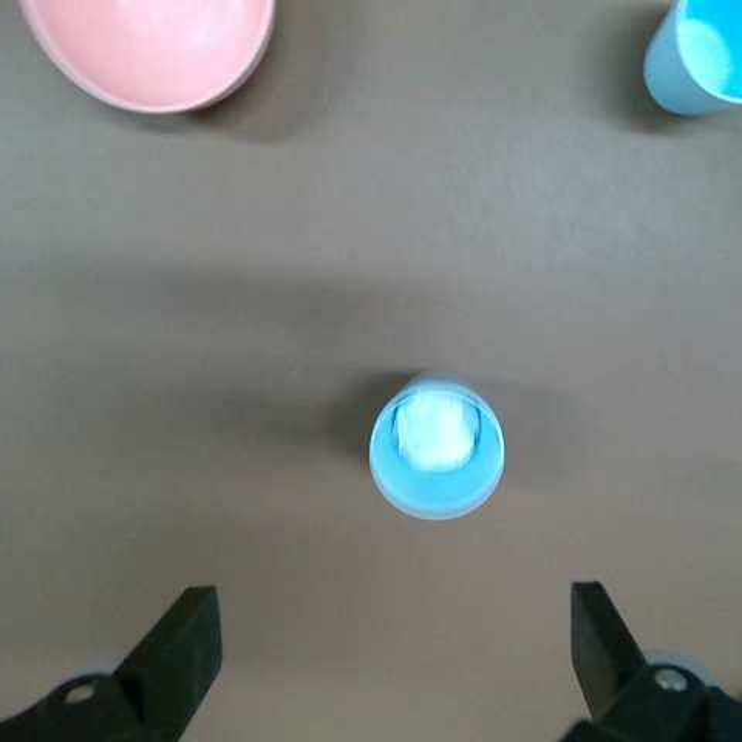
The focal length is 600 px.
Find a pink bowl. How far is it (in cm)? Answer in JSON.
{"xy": [142, 54], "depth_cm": 35.1}
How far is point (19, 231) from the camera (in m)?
0.386
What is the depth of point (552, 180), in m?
0.377
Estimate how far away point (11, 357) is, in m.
0.406
